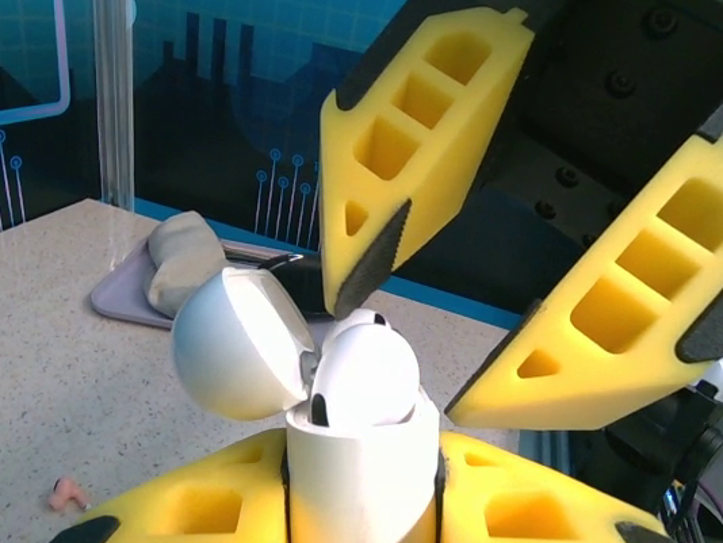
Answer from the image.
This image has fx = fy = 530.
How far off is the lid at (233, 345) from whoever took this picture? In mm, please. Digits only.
78
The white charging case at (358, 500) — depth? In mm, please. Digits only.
64
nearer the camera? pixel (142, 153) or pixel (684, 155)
pixel (684, 155)
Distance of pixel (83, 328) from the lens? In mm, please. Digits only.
557
